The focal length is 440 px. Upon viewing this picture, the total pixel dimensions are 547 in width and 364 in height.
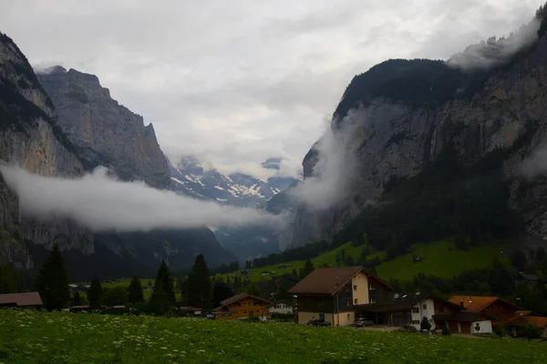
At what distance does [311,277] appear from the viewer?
79.6m

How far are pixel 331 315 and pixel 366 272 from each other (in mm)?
12158

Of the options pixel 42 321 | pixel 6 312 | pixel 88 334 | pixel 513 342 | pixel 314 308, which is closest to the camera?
pixel 88 334

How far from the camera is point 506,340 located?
138 ft

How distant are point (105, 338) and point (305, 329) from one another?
17438 millimetres

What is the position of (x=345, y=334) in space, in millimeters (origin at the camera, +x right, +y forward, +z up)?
(5245, 32375, -11192)

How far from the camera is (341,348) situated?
23.0 meters

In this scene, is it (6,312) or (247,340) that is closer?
(247,340)

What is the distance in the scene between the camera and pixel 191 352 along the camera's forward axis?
17.8 meters

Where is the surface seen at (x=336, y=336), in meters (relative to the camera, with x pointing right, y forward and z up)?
(4.26, 29.67, -10.38)

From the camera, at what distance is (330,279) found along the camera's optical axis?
74.9 meters

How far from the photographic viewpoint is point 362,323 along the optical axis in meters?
67.3

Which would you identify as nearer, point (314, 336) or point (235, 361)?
point (235, 361)

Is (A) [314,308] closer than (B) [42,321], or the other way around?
(B) [42,321]

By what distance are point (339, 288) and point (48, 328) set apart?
5495cm

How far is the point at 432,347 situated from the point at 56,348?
22.5 metres

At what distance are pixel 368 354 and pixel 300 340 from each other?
172 inches

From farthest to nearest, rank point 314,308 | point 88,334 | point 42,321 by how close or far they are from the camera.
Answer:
point 314,308, point 42,321, point 88,334

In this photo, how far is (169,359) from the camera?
15.9 metres

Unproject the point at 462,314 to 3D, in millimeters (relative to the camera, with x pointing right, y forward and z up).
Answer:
(33431, 78062, -23442)

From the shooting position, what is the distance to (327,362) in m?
19.1

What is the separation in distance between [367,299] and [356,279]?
507 cm

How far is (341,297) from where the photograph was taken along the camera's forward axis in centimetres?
7181
